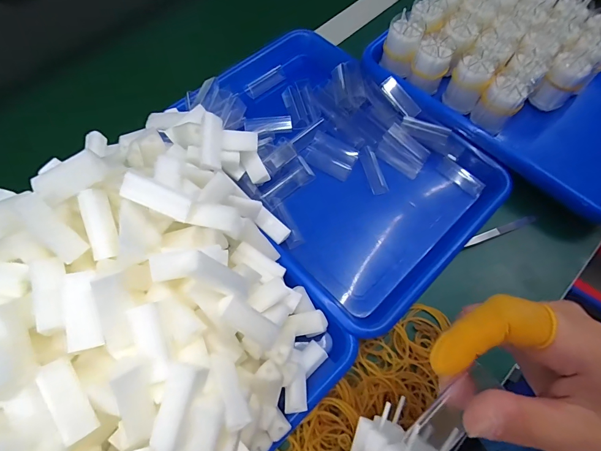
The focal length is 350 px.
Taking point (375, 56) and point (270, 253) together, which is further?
point (375, 56)

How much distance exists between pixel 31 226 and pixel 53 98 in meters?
1.76

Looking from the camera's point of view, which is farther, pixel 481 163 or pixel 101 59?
pixel 101 59

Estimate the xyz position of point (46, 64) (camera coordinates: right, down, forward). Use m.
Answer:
(-1.075, -0.684, 1.481)

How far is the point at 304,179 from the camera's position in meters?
0.37

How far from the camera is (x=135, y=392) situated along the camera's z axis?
195 mm

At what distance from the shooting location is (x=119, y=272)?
0.696ft

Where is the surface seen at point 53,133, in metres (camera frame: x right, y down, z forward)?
(-1.137, -0.426, 1.613)

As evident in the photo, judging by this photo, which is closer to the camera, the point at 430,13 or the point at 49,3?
the point at 430,13

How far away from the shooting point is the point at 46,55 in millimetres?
1482

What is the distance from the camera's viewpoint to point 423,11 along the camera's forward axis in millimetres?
407

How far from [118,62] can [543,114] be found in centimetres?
191.2

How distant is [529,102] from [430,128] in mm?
143

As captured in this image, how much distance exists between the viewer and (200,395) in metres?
0.20

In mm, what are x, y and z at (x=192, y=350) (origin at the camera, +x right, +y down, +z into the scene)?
(-68, 79, 220)

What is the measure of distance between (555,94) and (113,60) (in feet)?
6.30

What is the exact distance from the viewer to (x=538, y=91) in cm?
41.3

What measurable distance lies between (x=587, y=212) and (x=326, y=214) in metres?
0.27

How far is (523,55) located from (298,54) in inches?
10.33

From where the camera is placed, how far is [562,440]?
6.12 inches

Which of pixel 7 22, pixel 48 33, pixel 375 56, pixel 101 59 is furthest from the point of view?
pixel 101 59

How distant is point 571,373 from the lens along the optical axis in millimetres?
158

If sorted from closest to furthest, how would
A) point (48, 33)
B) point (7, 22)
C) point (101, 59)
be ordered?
point (7, 22) < point (48, 33) < point (101, 59)
